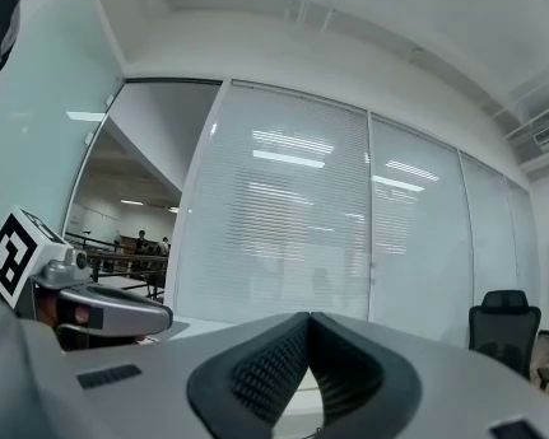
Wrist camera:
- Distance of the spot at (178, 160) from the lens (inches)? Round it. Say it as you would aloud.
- one hundred twenty-three inches
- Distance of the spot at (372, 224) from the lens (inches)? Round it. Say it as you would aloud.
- forty-three inches
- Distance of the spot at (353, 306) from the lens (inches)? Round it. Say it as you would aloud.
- thirty-nine inches
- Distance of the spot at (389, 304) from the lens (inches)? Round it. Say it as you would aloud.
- thirty-nine inches
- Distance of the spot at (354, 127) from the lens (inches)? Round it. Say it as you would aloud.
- fifty inches
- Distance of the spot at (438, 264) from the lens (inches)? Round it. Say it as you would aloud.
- forty-two inches
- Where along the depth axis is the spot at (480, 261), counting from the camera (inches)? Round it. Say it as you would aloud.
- forty-three inches
